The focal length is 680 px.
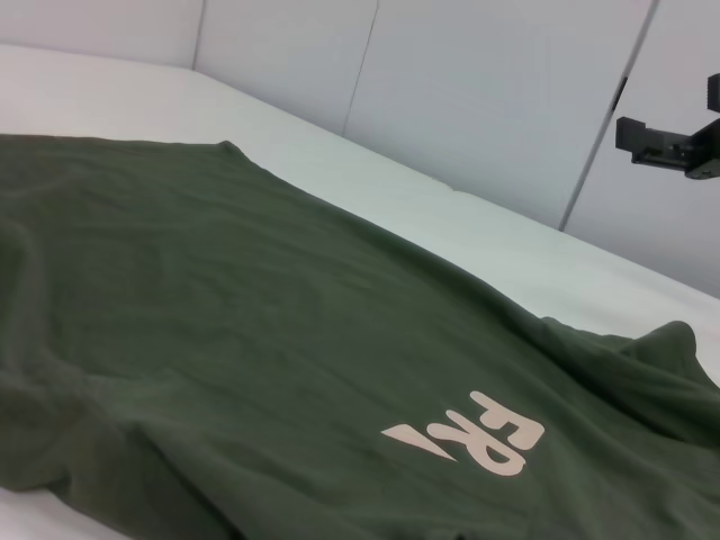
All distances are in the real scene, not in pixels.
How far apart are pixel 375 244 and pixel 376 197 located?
185 millimetres

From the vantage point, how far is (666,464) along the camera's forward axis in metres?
0.398

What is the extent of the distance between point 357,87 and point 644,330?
63.1cm

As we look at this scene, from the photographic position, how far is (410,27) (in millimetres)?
1014

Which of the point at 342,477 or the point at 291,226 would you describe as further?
the point at 291,226

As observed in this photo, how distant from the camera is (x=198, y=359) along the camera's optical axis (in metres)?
0.360

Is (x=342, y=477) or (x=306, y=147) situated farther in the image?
(x=306, y=147)

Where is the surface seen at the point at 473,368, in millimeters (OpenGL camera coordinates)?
(78, -61, -443)

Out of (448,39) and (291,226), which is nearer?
(291,226)

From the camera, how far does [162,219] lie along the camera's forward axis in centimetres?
52.8

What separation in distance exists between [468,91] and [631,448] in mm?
680

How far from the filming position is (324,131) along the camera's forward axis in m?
1.077

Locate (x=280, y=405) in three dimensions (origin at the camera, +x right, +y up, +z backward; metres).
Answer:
(-0.036, -0.065, -0.342)

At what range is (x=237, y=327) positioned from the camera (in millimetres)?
403

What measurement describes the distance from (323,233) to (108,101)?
394 mm

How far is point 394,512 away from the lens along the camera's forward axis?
0.291 meters

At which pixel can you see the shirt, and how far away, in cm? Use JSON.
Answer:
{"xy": [226, 316], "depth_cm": 41.3}

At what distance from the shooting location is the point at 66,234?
455 millimetres
